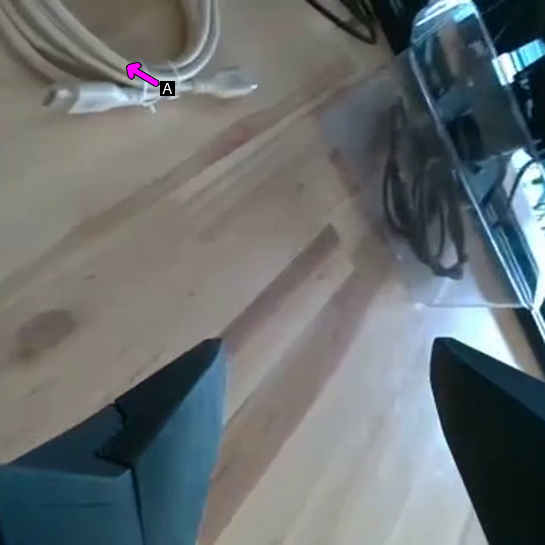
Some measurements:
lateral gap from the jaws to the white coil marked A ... 10 centimeters to the left.
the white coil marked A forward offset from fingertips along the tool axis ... 20 centimeters.
